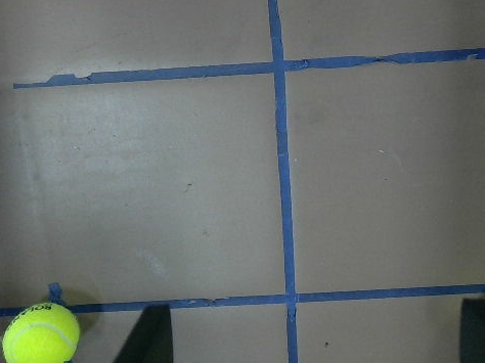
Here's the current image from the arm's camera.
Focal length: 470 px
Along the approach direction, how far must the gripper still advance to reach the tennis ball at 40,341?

Around 10.5 in

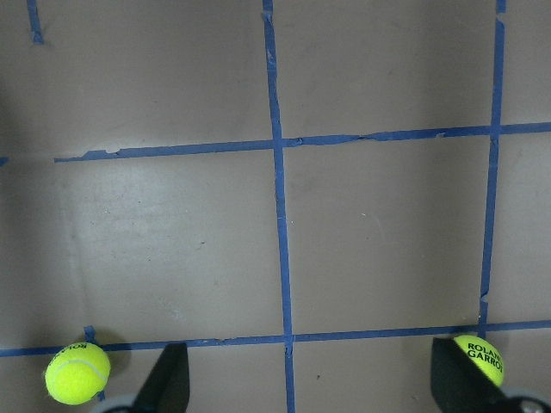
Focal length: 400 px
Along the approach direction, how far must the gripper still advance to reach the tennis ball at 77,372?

Around 10.5 in

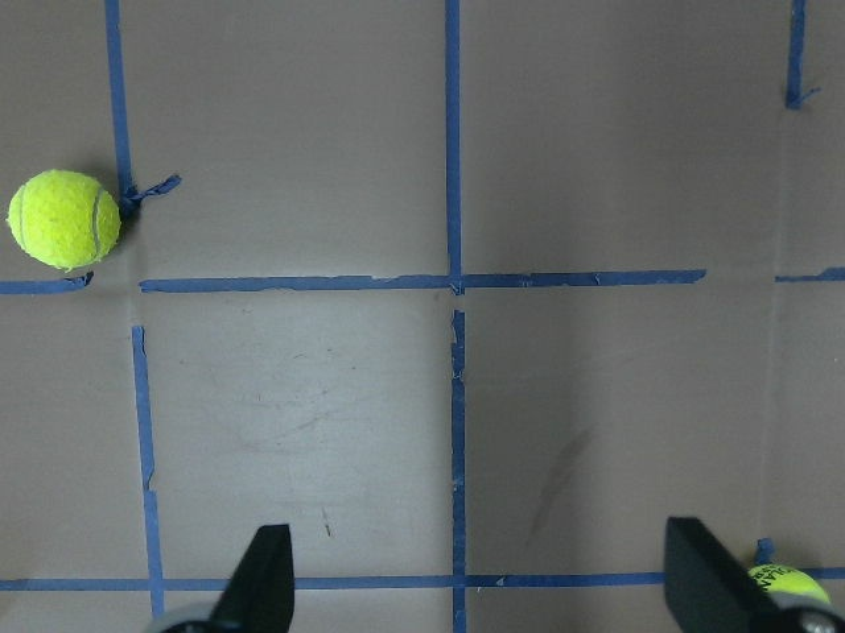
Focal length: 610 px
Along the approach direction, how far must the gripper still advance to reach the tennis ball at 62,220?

Around 9.6 in

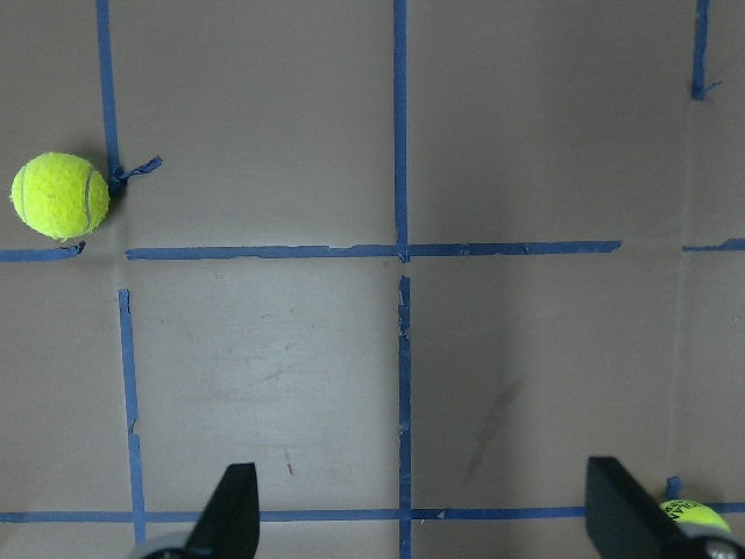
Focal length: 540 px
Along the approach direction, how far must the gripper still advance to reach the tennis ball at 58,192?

Around 9.7 in

